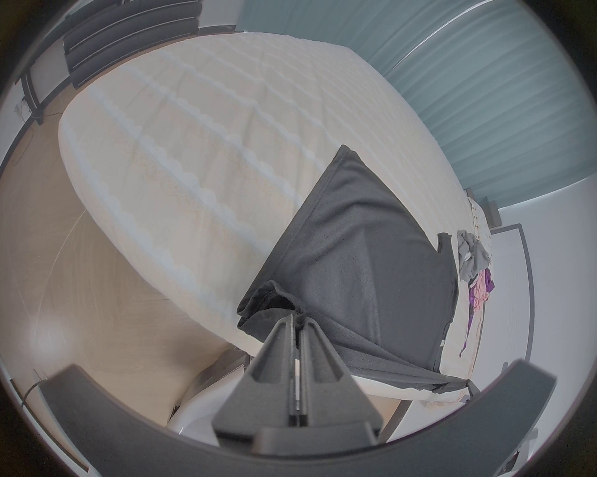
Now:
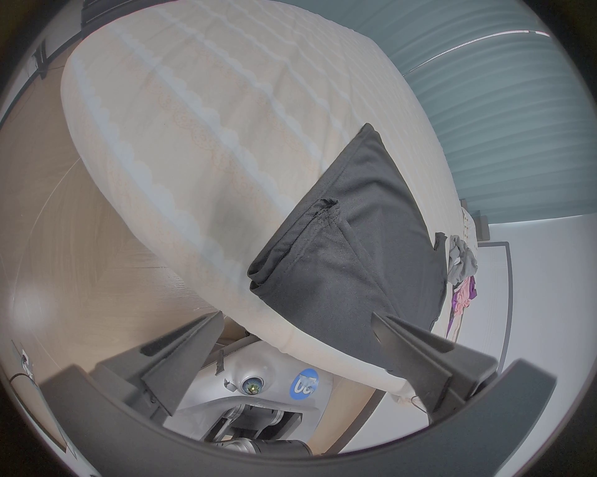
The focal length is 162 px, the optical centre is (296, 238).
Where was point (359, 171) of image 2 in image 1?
[337, 198]
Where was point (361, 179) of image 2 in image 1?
[339, 205]
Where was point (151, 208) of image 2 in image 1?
[157, 265]
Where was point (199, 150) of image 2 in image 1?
[185, 213]
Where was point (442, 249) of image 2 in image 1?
[448, 249]
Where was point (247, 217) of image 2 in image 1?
[232, 263]
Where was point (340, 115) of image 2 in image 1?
[313, 144]
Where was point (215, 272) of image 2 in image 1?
[212, 310]
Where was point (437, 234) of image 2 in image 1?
[439, 235]
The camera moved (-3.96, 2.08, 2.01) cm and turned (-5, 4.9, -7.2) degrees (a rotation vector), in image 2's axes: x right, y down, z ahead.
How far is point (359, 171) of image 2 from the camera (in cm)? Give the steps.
In image 1: (337, 198)
Lens distortion: too large to triangulate
Depth ≈ 20.6 cm
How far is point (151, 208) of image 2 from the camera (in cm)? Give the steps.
In image 1: (157, 265)
Lens distortion: too large to triangulate
Depth ≈ 9.9 cm
